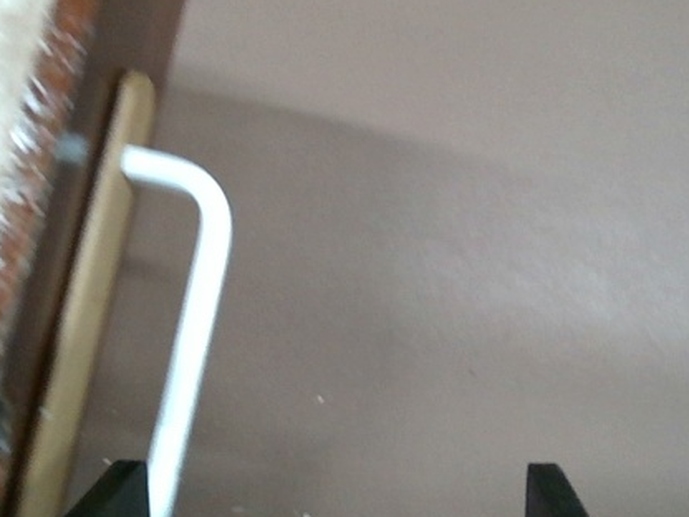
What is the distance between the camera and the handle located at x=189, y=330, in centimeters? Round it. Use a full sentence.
From where the picture was taken, the handle located at x=189, y=330 is about 16 centimeters away.
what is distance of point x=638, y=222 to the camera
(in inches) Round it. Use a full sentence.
Along the camera's viewing axis, point x=638, y=222 is 13 inches out.
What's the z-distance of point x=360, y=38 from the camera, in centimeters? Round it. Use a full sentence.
The depth of point x=360, y=38 is 33 centimeters.
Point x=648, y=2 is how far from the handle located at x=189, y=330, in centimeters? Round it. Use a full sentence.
Between the handle located at x=189, y=330 and point x=648, y=2, the distance is 31 centimeters.
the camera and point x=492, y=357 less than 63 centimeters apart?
yes
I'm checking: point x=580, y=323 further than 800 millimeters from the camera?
no
